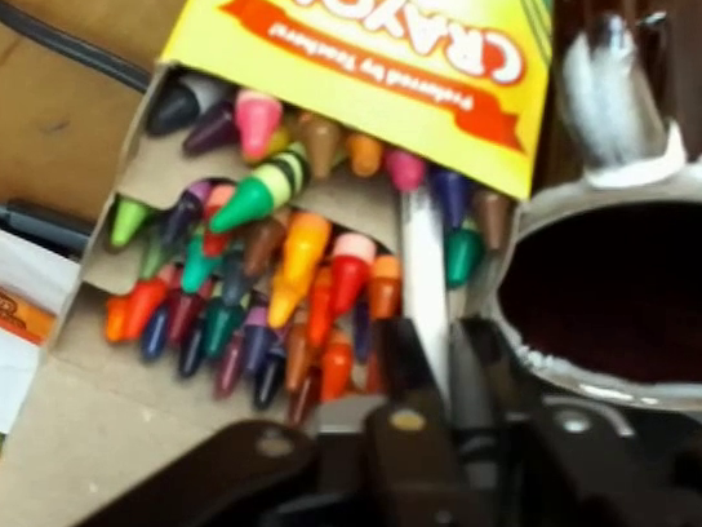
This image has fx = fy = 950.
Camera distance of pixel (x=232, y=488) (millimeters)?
109 mm, roughly.
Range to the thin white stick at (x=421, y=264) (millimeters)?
185 mm, roughly.
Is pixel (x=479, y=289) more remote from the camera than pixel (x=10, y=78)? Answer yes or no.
No.
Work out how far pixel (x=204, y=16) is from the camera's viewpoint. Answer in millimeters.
176 mm from the camera.
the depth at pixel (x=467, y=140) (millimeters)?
185 mm.
